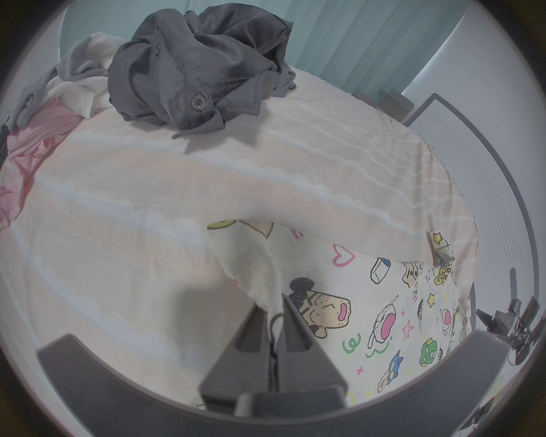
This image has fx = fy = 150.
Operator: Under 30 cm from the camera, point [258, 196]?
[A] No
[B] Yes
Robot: B
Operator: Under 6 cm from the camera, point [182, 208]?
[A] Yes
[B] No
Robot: B
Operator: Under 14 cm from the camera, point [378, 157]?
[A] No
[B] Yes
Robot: A
